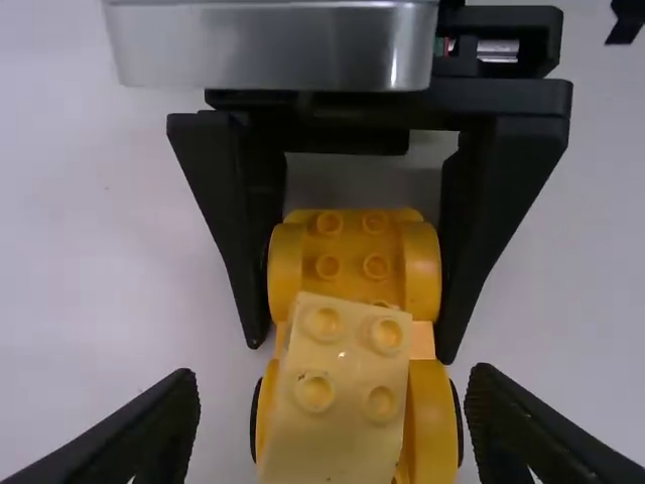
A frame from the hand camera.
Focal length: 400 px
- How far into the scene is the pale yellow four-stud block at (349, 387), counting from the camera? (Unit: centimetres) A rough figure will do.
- around 10 cm
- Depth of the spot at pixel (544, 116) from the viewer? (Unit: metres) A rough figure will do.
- around 0.10 m
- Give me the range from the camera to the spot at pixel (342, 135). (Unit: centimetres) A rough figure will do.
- around 15 cm
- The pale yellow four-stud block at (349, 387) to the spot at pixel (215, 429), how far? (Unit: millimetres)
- around 66 mm
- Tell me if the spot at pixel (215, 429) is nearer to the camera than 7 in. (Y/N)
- Y
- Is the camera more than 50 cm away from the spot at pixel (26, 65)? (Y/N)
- N
